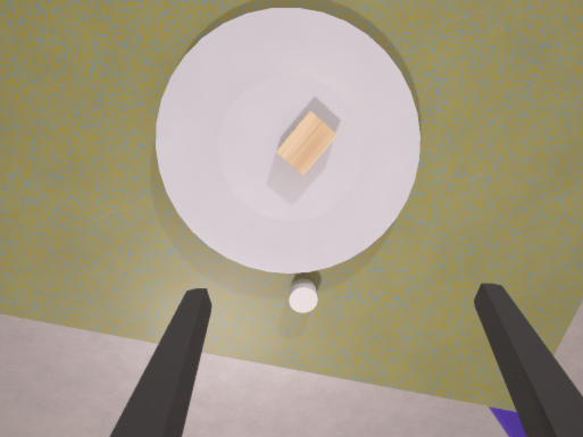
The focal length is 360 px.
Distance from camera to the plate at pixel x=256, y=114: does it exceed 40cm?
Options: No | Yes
No

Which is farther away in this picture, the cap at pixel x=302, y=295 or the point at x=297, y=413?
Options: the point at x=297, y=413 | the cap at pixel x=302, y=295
the point at x=297, y=413

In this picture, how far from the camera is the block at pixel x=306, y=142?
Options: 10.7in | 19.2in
10.7in

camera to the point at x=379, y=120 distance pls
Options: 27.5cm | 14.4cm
27.5cm

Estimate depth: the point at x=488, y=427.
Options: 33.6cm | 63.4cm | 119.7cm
119.7cm

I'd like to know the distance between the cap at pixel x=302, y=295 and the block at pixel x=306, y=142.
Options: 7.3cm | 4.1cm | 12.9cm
12.9cm

